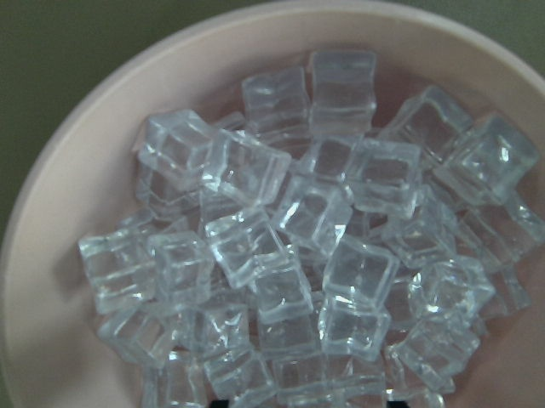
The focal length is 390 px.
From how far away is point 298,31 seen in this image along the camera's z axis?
117mm

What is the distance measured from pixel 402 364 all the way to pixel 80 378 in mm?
129

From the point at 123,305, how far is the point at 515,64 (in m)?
0.150

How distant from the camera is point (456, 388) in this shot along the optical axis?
0.178 m

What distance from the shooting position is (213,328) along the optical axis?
163mm

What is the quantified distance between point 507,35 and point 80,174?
21.4cm

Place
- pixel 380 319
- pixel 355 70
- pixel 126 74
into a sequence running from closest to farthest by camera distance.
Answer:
pixel 126 74, pixel 355 70, pixel 380 319

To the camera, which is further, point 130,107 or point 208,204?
point 208,204

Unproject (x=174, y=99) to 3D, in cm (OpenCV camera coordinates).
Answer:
(-3.5, -3.6, 13.8)

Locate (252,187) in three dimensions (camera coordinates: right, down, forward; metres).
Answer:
(-0.008, -0.006, 0.143)

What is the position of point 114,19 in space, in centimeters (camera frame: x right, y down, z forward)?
(-7.8, -8.9, 19.2)

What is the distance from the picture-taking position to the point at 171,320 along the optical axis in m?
0.161

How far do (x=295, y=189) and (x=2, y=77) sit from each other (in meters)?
0.161

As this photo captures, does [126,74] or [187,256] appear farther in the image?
[187,256]

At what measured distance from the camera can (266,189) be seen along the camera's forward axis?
0.144 metres

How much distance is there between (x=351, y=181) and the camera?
142 mm

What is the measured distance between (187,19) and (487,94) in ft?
0.462

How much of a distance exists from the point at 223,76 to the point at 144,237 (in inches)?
2.68

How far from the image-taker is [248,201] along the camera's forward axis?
14.4cm

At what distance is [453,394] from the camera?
6.98 inches

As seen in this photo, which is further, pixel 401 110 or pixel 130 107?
pixel 401 110

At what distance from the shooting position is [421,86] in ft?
0.468

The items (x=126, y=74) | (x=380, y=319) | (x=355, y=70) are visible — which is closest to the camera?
(x=126, y=74)
